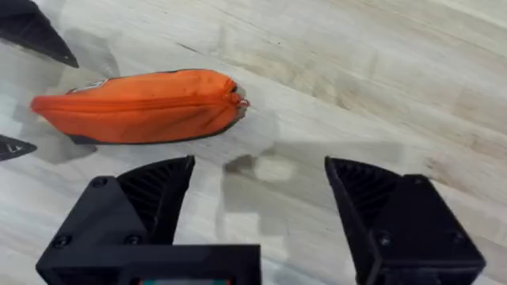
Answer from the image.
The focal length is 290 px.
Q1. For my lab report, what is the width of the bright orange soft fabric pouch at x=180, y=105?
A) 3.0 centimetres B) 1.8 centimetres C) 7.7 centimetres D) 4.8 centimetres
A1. C) 7.7 centimetres

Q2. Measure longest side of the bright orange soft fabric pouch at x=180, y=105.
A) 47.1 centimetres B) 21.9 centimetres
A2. B) 21.9 centimetres

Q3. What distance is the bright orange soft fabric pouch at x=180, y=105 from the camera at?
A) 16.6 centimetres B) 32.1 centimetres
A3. B) 32.1 centimetres

